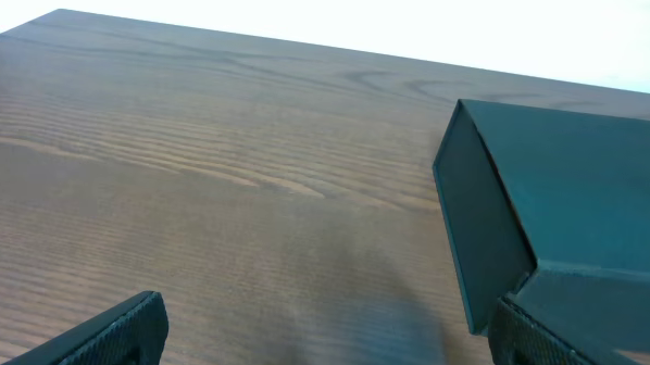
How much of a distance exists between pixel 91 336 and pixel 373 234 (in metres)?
0.249

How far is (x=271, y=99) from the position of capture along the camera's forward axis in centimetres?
44.9

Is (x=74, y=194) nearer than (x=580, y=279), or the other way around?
(x=580, y=279)

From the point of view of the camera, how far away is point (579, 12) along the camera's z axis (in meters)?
0.520

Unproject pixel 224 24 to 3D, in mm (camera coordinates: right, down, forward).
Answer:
(-172, -271, 605)

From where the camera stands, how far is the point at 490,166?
0.245 metres

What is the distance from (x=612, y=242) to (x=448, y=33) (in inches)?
18.13

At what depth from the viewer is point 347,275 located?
0.269 metres

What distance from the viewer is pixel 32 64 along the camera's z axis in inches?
18.24

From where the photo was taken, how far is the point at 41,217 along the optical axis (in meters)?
0.284

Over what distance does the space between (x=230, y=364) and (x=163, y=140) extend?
0.246 m

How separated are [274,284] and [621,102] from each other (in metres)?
0.586

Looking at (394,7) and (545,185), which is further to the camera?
(394,7)

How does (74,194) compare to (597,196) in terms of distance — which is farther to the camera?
(74,194)

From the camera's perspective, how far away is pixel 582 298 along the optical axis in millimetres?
194

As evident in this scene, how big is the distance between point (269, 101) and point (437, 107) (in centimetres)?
22.1

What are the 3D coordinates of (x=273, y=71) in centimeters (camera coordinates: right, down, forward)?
(-7.4, -15.9, 50.6)

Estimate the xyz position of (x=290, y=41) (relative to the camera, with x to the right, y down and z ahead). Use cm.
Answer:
(-5.7, -23.5, 59.1)

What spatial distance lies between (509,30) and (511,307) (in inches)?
23.12

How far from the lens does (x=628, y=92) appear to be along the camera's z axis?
0.554 metres

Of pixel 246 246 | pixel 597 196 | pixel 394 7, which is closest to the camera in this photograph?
pixel 597 196

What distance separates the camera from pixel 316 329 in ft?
0.775

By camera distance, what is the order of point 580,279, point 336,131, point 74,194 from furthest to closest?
point 336,131 > point 74,194 > point 580,279
